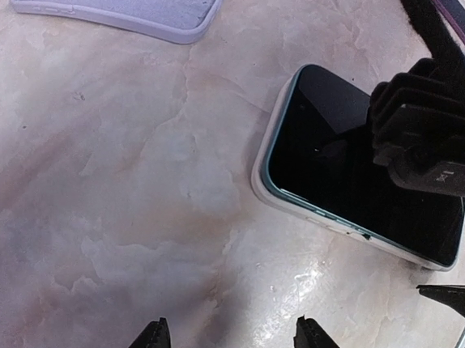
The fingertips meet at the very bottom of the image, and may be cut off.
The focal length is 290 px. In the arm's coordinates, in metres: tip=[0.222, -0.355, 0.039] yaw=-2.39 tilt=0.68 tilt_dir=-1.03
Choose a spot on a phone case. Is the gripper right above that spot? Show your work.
Phone case: at (174, 19)
Spot straight below the gripper: (219, 314)
Offset right in the picture: about -0.028 m
Offset up in the picture: about 0.165 m
Picture right, in the arm's axes = (cos(yaw), sin(yaw)) = (cos(-2.39), sin(-2.39)) = (-0.731, -0.683)
Picture up, in the arm's axes = (-sin(yaw), cos(yaw)) = (0.683, -0.731)
Move = offset right * picture right + offset up * picture up = -0.028 * (-0.731, -0.683) + 0.165 * (0.683, -0.731) = (0.133, -0.101) m
Goal = tip + move = (0.222, -0.355) + (0.133, -0.101) = (0.355, -0.456) m
Length of the move = sqrt(0.133^2 + (-0.101)^2) = 0.167 m
Lined up (within 0.02 m)? 0.167 >= 0.02, so no
